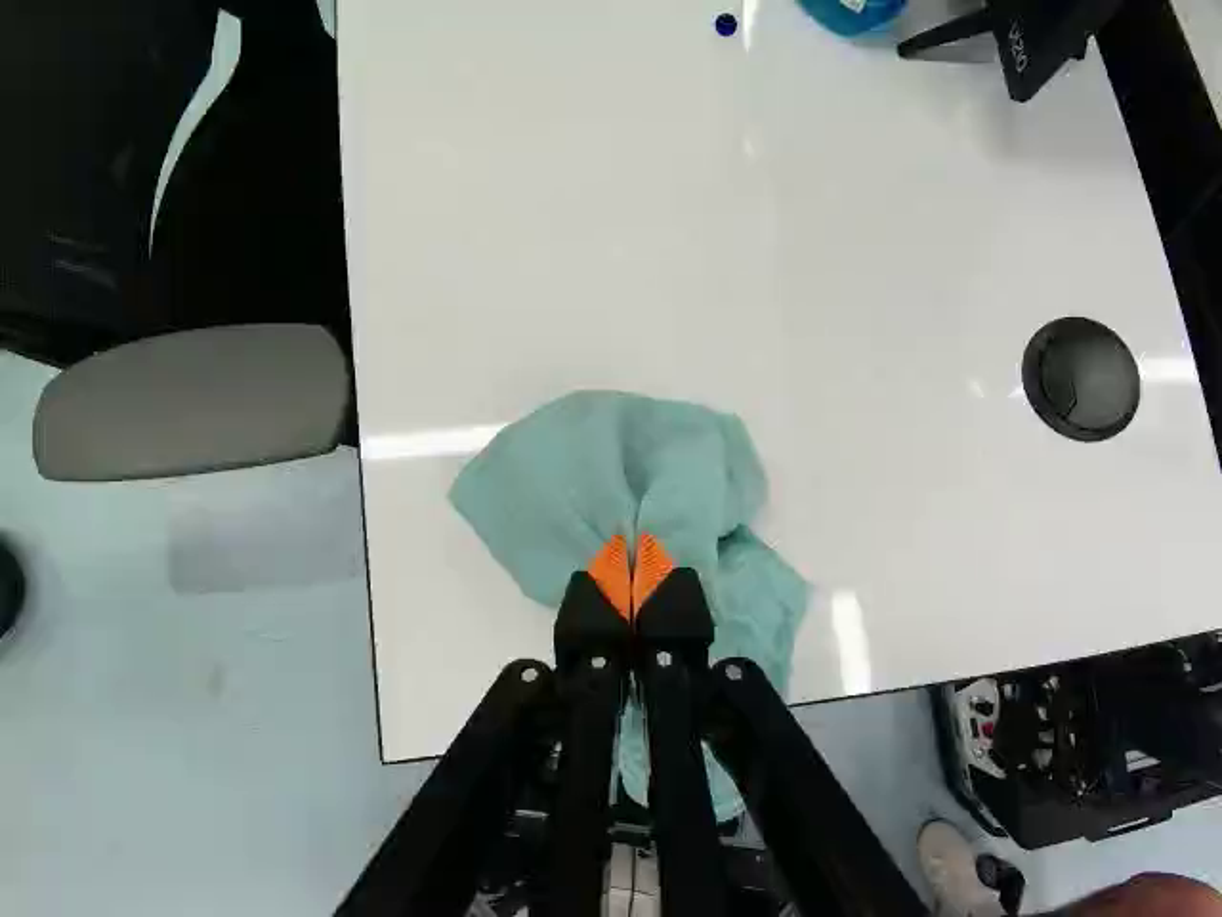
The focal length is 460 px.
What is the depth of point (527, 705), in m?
0.117
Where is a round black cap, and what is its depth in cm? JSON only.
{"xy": [1081, 379], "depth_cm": 31.4}
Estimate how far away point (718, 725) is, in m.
0.121
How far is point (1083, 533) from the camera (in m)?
0.306
